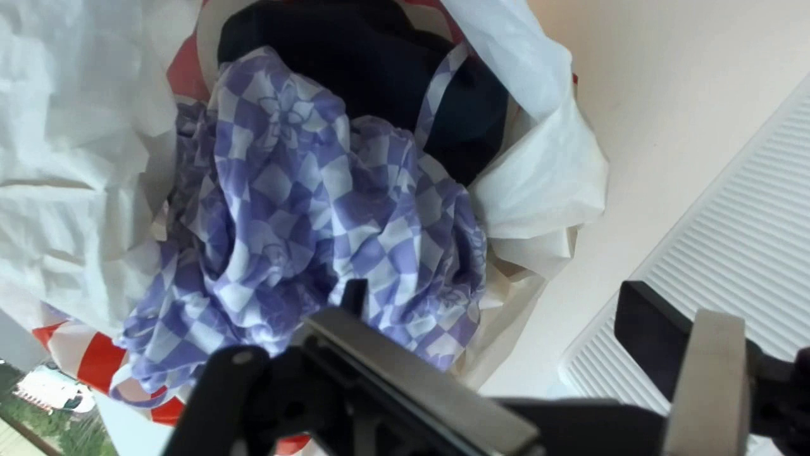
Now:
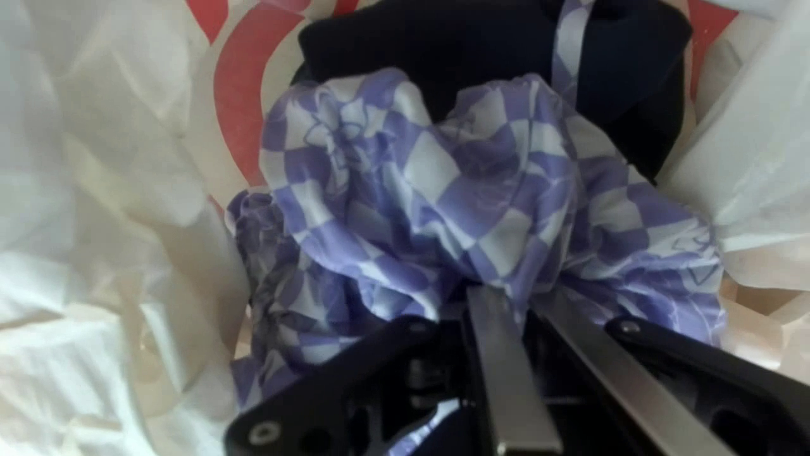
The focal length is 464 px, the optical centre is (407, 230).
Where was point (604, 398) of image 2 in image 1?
on the gripper
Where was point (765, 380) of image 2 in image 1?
on the gripper
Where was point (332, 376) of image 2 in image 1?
on the gripper
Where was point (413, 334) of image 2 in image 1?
on the gripper
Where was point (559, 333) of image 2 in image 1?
on the gripper
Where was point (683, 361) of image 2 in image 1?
on the gripper
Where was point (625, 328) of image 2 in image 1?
on the gripper
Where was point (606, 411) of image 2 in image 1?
on the gripper
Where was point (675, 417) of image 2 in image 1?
on the gripper
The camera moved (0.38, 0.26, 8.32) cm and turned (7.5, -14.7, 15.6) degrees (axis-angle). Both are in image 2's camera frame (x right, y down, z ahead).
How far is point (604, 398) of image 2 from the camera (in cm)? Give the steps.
Same point in image 1: it moves with the camera, so can't triangulate
Depth by eye ≈ 9.1 cm
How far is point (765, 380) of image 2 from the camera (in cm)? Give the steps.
Same point in image 1: it moves with the camera, so can't triangulate
Depth by eye ≈ 10.1 cm
